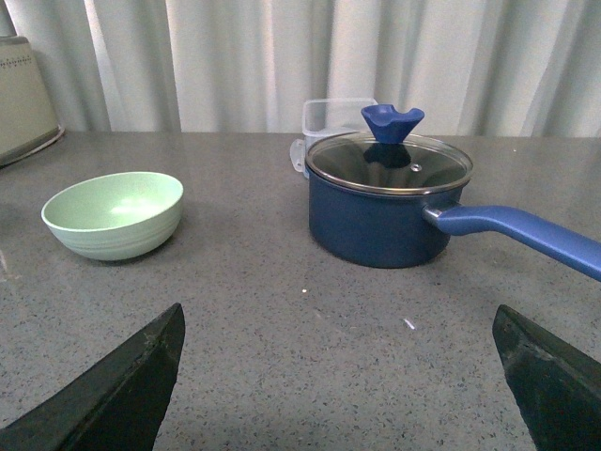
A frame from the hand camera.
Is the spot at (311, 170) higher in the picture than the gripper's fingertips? Yes.
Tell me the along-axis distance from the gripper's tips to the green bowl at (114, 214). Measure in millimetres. 312 mm ahead.
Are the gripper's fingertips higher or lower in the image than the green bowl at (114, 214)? The gripper's fingertips are lower in the image.
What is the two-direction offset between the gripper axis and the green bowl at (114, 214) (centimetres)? To line the gripper up with the green bowl at (114, 214) in its own frame, it should move 22.9 cm left and 13.4 cm down.
